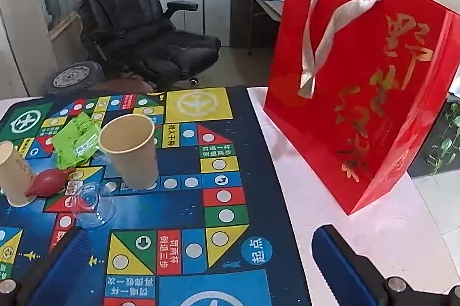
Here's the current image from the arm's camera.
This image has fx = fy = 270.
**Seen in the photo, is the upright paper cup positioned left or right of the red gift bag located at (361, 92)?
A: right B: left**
B

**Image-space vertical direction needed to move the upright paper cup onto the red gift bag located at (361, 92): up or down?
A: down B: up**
B

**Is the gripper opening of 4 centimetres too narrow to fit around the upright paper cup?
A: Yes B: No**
A

